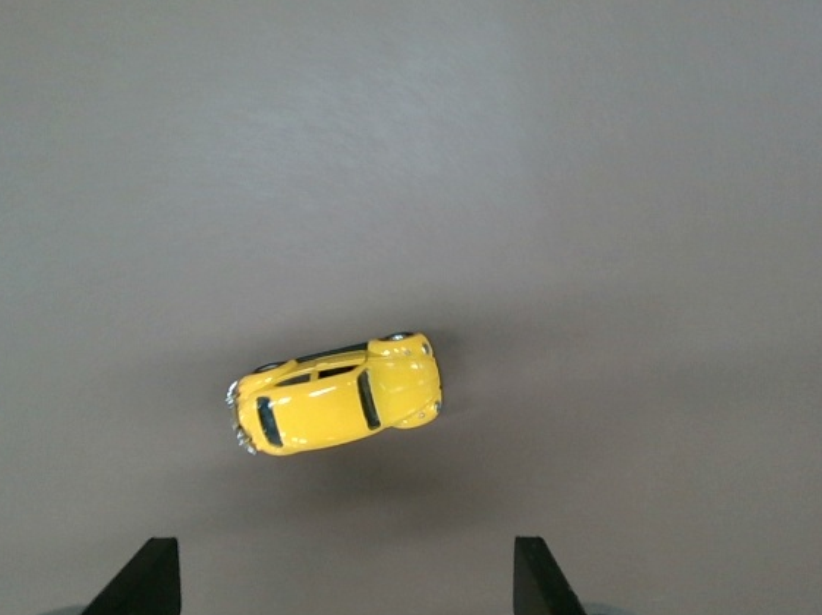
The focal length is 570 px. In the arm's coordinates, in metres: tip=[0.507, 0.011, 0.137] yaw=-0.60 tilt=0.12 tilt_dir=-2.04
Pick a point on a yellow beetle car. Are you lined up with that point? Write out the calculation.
Yellow beetle car: pixel (339, 400)
Where the gripper would land: (359, 412)
Error right in the picture ≈ -0.010 m
Error up in the picture ≈ 0.007 m
Picture right, in the arm's axes = (cos(yaw), sin(yaw)) = (cos(-0.60), sin(-0.60)) = (0.825, -0.565)
Picture up, in the arm's axes = (-sin(yaw), cos(yaw)) = (0.565, 0.825)
Move = error right × picture right + error up × picture up = -0.010 × (0.825, -0.565) + 0.007 × (0.565, 0.825) = (-0.004, 0.011) m
New position = tip + move = (0.507, 0.011) + (-0.004, 0.011) = (0.503, 0.022) m
Length of the move = √((-0.004)² + 0.011²) = 0.012 m
Lined up (within 0.02 m)? 0.012 < 0.02, so yes
